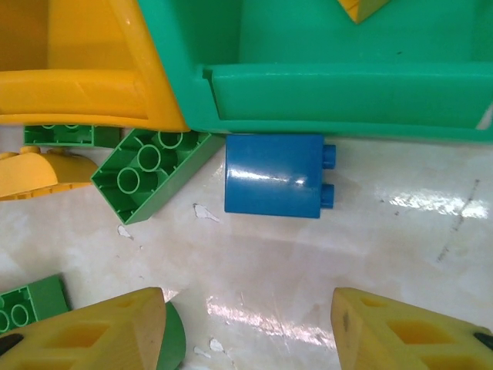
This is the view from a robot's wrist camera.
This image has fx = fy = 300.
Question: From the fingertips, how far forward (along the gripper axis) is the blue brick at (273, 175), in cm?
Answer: 3.9 cm

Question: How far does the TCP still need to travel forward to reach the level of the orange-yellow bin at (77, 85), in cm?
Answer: 6.6 cm

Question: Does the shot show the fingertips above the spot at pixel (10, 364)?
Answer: yes

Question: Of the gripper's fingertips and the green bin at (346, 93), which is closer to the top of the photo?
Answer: the green bin at (346, 93)

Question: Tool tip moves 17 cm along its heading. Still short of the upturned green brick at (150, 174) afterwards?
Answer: no

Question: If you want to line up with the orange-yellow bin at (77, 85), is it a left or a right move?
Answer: left

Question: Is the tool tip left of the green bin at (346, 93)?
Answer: yes

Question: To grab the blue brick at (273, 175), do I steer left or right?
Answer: right

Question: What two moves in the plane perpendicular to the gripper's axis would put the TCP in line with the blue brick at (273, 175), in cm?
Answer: 1.0 cm right, 2.6 cm up

